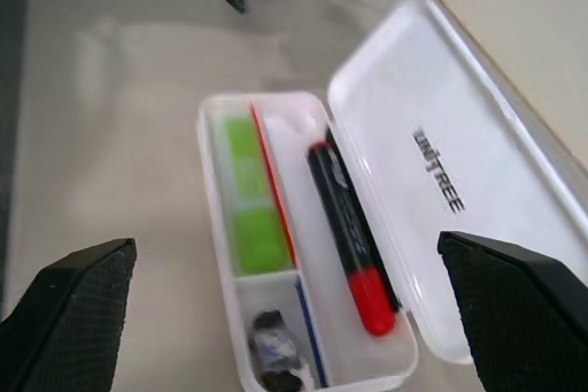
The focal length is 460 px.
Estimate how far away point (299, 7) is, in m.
0.409
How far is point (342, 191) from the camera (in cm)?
27.6
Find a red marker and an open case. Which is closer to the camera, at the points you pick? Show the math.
Red marker: pixel (350, 236), depth ≈ 25.9 cm
Open case: pixel (455, 189), depth ≈ 23.2 cm
Comparison: 23.2 < 25.9
Closer to the camera: open case
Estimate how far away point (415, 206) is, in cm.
25.8
